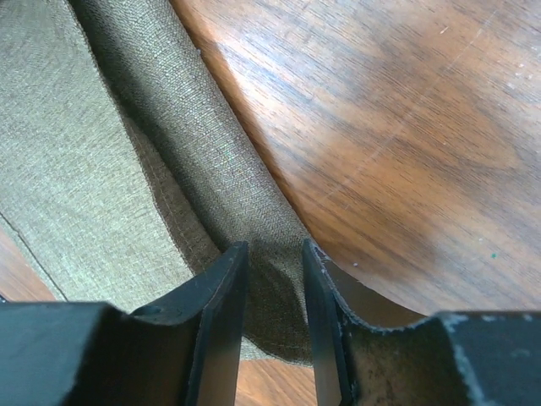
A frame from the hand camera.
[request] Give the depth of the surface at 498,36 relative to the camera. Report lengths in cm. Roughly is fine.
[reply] 10 centimetres
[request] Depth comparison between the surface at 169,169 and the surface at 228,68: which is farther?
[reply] The surface at 169,169
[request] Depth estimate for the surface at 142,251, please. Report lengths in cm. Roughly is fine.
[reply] 20 centimetres
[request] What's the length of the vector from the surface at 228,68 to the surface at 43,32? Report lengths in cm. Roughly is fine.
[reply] 10 centimetres
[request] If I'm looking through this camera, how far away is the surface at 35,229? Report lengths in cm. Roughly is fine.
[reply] 24 centimetres
